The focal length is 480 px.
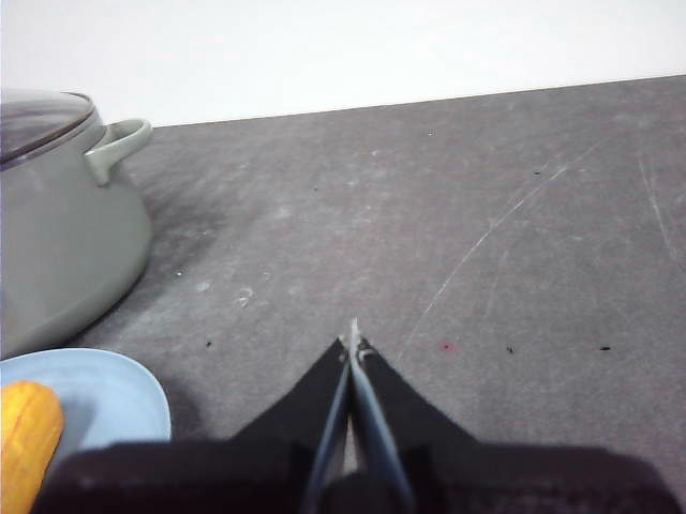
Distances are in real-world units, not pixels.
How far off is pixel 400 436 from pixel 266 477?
0.109 feet

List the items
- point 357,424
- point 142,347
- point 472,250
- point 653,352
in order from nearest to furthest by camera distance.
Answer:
point 357,424, point 653,352, point 142,347, point 472,250

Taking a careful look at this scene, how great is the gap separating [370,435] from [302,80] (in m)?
0.711

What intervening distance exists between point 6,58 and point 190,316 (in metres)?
0.702

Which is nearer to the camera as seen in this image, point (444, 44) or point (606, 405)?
point (606, 405)

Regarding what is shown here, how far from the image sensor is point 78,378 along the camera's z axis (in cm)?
29.8

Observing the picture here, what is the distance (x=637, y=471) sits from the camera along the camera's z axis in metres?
0.054

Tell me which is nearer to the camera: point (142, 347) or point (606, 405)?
point (606, 405)

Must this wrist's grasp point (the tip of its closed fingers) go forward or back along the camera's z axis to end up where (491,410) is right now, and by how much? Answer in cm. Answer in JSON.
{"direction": "forward", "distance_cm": 11.9}

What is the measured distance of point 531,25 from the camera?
64.4 cm

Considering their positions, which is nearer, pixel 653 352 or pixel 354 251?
pixel 653 352

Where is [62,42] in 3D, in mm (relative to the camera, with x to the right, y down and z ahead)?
(-447, -331, 749)

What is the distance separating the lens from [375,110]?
0.723 m

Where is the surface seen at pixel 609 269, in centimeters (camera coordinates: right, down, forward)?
(17.7, 1.0, 33.3)

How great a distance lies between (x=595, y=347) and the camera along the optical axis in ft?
0.910

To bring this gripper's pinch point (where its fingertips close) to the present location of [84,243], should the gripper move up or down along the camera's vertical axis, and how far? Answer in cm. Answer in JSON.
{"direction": "up", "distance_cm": 3.4}

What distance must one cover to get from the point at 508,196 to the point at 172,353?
31.2 cm

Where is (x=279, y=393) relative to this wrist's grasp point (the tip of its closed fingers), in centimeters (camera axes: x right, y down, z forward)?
(-4.2, 5.5, 15.0)

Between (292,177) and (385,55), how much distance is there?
0.268 meters

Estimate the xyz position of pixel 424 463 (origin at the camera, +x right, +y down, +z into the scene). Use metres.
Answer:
(0.009, 0.026, 0.061)

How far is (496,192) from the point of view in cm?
45.1

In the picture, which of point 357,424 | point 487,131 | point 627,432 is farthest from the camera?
point 487,131

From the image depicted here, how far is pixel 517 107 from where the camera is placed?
0.646 meters

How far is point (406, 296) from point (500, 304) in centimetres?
6.3

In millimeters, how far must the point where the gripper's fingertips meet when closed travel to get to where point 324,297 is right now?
223

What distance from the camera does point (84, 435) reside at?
27.1 cm

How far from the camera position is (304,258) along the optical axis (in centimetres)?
40.3
